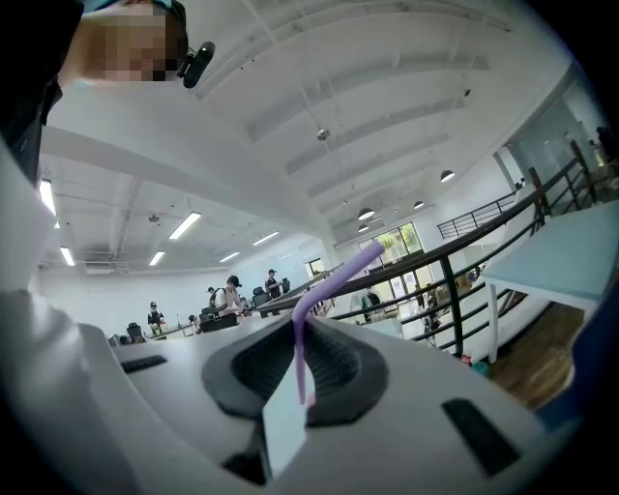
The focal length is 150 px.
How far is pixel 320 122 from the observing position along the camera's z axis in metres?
2.366

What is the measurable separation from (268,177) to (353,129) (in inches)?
92.98

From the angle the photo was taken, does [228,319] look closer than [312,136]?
Yes

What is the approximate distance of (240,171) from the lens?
1.567 m

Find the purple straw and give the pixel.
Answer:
(300, 358)

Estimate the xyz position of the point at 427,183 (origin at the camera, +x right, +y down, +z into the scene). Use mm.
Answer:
(5371, -2807, 4919)

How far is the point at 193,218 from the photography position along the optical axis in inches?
93.39

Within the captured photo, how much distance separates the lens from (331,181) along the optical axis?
449.3cm

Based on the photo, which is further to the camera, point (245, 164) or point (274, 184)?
point (274, 184)

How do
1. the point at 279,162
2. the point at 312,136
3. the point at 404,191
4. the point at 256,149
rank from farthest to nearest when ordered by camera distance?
the point at 404,191
the point at 279,162
the point at 312,136
the point at 256,149

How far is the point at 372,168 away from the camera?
4.034m

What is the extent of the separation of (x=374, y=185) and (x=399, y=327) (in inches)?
223.05

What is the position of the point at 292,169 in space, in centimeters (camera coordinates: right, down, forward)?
(-27.5, -193.7, 336.3)

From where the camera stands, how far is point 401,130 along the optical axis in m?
2.863

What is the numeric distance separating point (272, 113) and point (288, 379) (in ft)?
10.032

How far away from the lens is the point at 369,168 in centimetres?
407.0

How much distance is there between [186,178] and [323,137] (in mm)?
1786

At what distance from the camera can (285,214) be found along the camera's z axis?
8.041ft
